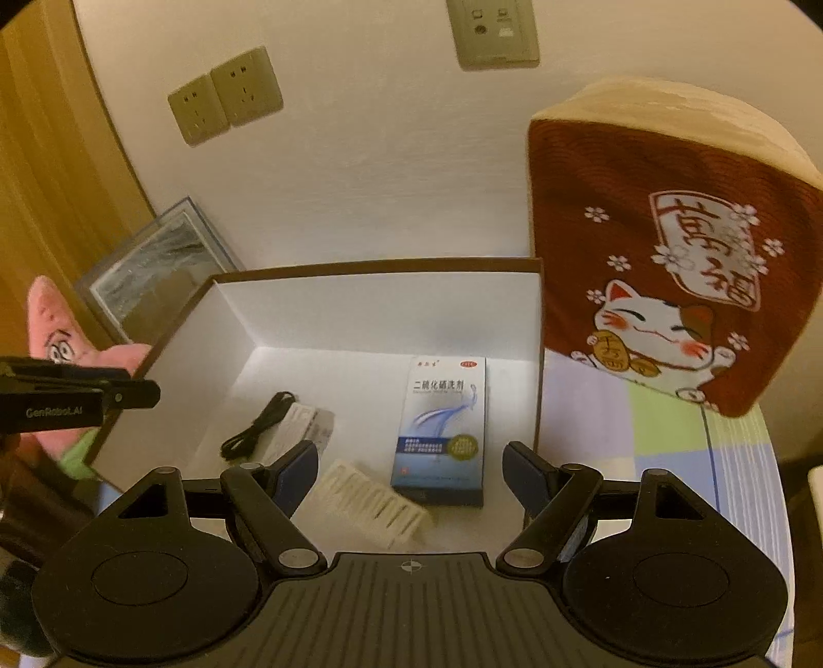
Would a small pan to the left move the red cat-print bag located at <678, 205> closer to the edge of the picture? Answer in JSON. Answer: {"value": "yes"}
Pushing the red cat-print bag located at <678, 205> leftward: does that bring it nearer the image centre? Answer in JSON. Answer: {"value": "yes"}
